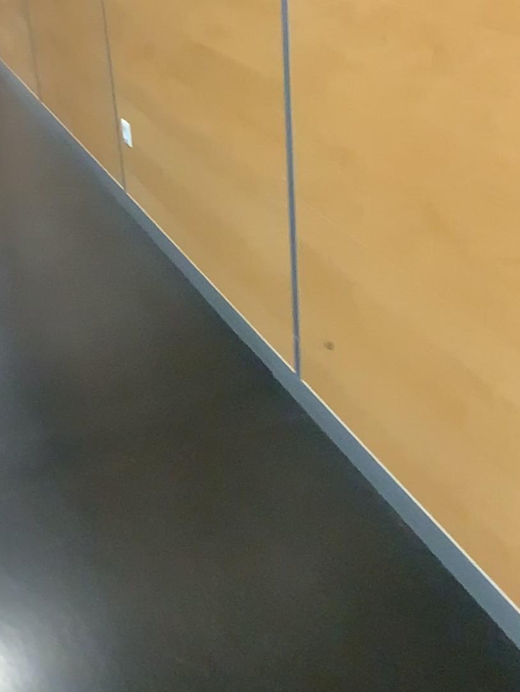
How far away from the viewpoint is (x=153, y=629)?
195cm

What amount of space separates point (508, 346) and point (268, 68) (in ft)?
3.26

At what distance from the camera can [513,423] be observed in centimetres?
172

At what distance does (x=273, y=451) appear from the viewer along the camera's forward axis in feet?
8.08

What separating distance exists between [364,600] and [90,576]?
1.81 ft

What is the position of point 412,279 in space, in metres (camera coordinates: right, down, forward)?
(0.29, -0.13, 1.93)

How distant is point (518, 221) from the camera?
1.57 metres

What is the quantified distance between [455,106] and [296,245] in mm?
827

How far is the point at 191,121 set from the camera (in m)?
2.96

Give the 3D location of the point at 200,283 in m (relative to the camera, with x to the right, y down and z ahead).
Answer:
(-0.19, -0.20, 3.27)

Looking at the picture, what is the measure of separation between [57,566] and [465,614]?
82cm

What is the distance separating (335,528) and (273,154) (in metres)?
0.89

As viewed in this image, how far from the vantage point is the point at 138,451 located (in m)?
2.49

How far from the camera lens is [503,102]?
1527mm

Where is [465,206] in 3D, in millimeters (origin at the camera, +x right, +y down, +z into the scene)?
(341, -231, 1698)

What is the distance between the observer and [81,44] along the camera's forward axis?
3998 mm

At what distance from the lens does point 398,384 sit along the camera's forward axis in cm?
209

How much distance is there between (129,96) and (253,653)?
7.38 ft
